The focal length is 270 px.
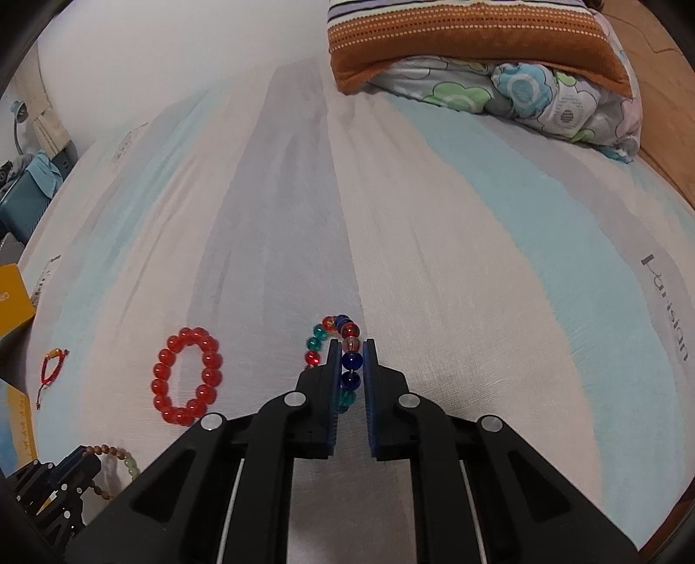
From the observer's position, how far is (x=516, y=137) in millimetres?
368

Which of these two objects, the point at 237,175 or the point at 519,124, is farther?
the point at 519,124

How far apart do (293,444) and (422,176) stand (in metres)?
0.297

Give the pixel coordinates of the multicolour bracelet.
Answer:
(347, 345)

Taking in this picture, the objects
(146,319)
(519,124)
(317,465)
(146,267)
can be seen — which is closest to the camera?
(317,465)

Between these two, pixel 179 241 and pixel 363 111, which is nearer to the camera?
pixel 179 241

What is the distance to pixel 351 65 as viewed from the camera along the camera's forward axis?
0.446m

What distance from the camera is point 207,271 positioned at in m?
0.224

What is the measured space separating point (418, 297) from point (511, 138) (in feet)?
1.287

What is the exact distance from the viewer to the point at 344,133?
14.78 inches

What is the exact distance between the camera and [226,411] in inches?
5.95

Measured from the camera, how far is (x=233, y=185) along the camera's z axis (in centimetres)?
31.4

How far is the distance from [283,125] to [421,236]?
1.226 feet

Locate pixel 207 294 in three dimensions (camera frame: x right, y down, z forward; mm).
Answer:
(-129, 10, 209)

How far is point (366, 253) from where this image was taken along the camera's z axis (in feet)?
0.728

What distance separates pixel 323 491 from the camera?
12.1 centimetres

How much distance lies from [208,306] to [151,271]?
0.368ft

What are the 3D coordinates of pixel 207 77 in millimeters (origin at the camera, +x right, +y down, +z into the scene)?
(-532, -741, 636)
